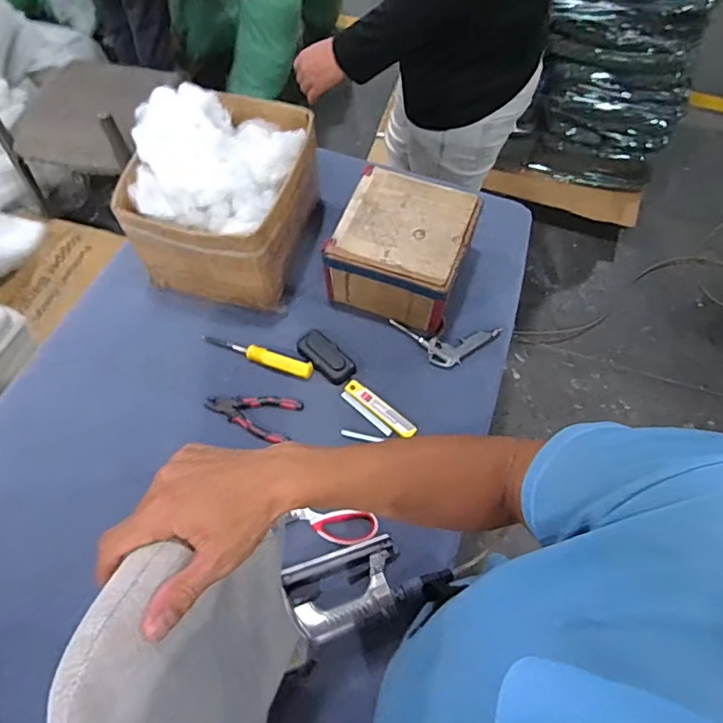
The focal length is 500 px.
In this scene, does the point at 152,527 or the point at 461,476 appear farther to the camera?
the point at 461,476

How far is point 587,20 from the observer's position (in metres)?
1.65

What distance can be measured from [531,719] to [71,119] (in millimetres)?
2238

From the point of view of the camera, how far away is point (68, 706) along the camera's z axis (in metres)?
0.26

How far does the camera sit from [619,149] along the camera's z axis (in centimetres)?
192.5

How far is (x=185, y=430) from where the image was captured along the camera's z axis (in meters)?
0.80

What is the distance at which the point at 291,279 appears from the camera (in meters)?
0.91

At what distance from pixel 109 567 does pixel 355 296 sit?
621mm

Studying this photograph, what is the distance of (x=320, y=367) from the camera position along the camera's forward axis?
0.84 meters

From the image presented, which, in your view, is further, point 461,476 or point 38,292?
point 38,292

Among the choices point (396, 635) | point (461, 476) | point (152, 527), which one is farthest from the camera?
point (396, 635)

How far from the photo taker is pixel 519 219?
39.42 inches

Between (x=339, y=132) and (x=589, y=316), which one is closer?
(x=589, y=316)

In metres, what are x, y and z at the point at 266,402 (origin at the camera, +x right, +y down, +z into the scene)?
(-0.155, 0.067, 0.816)

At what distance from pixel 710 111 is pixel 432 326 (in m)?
2.19

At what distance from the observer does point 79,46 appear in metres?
2.03

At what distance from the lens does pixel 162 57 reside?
6.497ft

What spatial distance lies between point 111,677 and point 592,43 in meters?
2.09

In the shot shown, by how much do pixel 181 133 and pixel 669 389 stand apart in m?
1.61

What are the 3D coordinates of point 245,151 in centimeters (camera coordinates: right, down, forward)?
(-17.7, -32.1, 76.8)

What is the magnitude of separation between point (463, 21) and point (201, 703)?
42.29 inches

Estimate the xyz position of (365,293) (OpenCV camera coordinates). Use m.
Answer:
(0.007, -0.116, 0.861)

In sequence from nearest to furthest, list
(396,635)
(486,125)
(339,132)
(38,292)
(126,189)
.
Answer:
(396,635), (126,189), (486,125), (38,292), (339,132)
